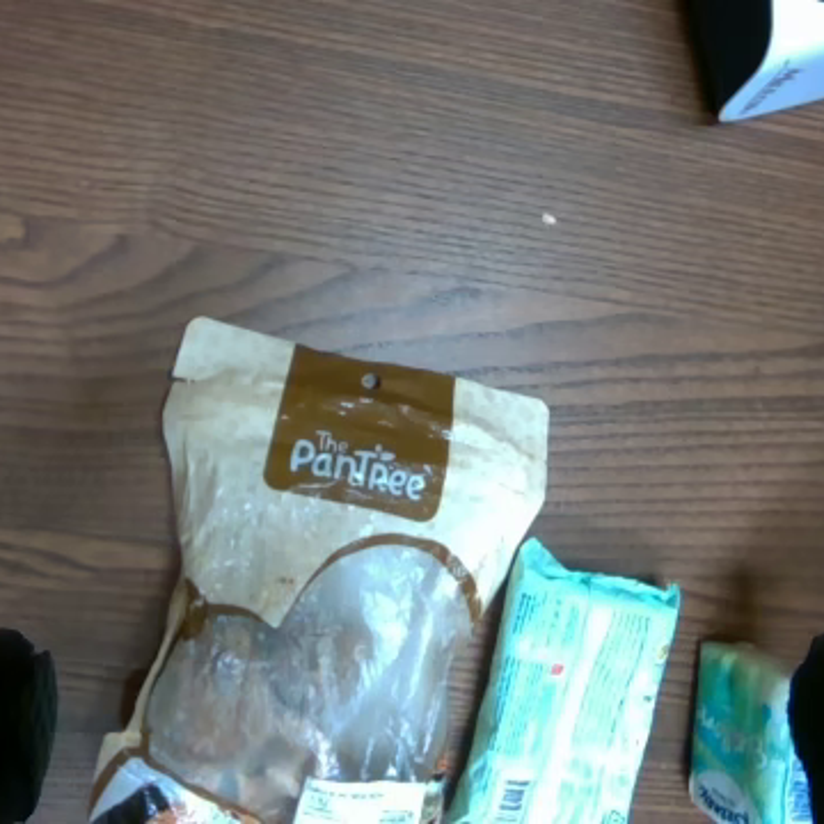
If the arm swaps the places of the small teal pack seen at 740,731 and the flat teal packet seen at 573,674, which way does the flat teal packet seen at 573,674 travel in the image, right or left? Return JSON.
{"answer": "right"}
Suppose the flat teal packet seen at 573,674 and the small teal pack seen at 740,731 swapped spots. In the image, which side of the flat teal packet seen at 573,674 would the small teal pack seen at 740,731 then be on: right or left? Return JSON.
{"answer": "left"}
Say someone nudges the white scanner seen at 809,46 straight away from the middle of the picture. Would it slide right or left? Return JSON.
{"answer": "right"}
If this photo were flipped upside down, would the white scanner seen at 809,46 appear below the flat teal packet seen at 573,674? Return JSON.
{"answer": "yes"}
